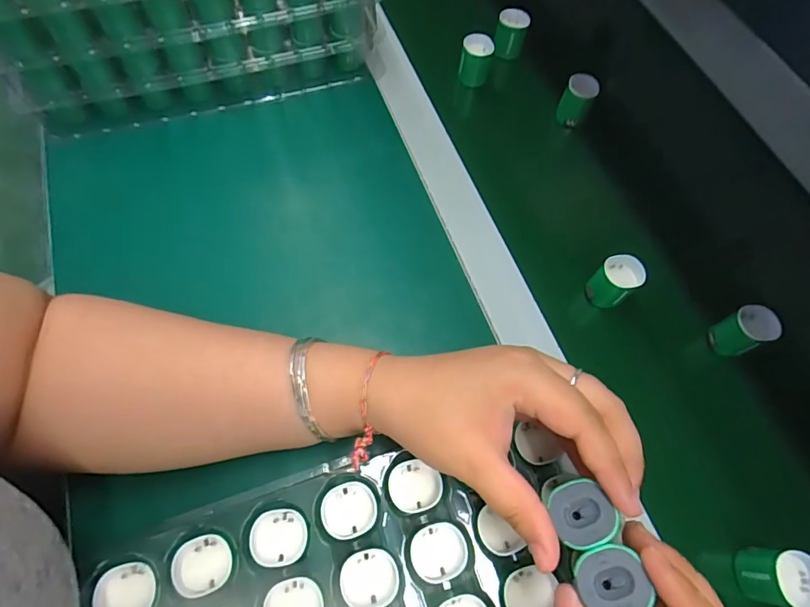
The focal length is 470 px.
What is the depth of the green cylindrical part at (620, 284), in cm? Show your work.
Opposite edges: (587, 300), (640, 260)
True size ≈ 5.1 cm
Size in the image = sqrt((640 - 587)^2 + (300 - 260)^2) = 66 px
Depth = focal length * true size / size in the image = 470 * 5.1 / 66 = 36.3 cm
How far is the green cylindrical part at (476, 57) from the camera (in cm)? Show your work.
Opposite edges: (480, 33), (472, 88)
True size ≈ 5.3 cm
Size in the image = sqrt((480 - 472)^2 + (88 - 33)^2) = 56 px
Depth = focal length * true size / size in the image = 470 * 5.3 / 56 = 44.5 cm
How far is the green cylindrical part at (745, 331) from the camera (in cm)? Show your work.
Opposite edges: (709, 344), (777, 316)
True size ≈ 5.4 cm
Size in the image = sqrt((777 - 709)^2 + (344 - 316)^2) = 74 px
Depth = focal length * true size / size in the image = 470 * 5.4 / 74 = 34.3 cm
